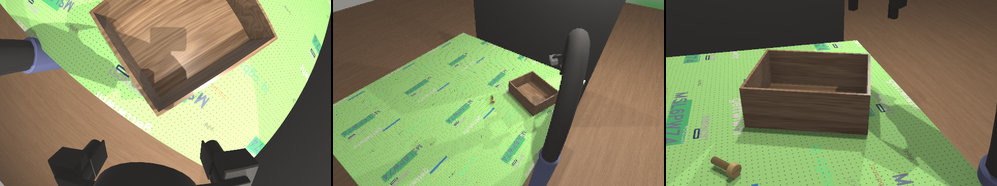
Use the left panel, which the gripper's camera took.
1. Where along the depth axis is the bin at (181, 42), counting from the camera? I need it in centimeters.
I'd estimate 25.2 cm.
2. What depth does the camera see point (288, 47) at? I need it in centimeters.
25.2 cm or so.
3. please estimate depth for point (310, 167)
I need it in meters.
Looks like 0.242 m.
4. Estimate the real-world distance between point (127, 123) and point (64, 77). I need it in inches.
Roughly 24.4 in in a straight line.
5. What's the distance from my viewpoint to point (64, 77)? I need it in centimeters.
About 96.9 cm.
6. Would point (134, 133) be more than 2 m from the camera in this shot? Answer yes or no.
no
